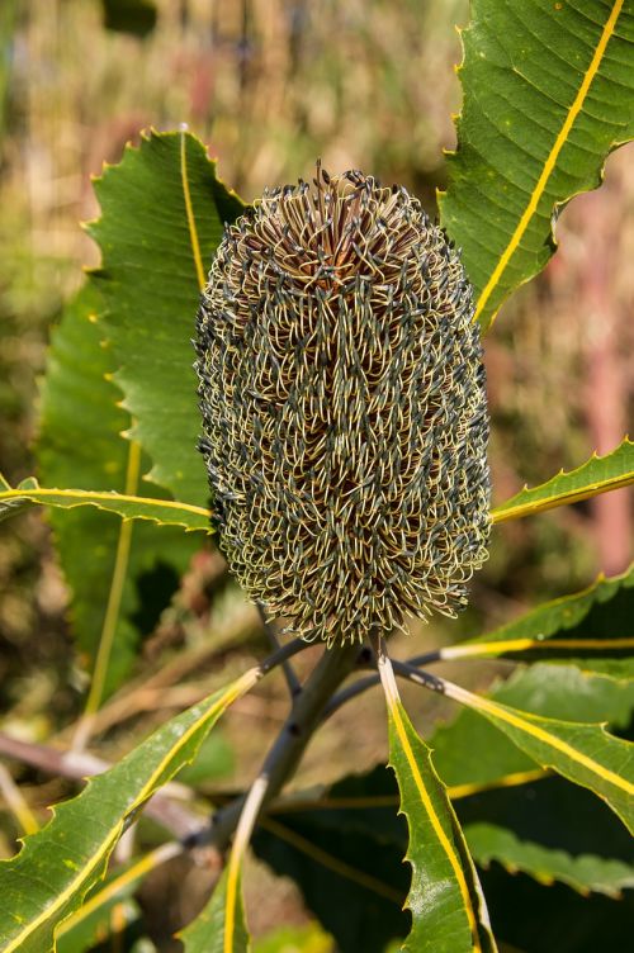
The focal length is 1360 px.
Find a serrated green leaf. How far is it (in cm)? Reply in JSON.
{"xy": [100, 468], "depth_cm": 47.7}
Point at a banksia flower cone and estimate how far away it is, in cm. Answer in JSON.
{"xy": [345, 407], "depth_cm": 35.3}
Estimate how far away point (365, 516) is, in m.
0.367
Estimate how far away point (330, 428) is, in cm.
35.5
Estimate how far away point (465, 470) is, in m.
0.367
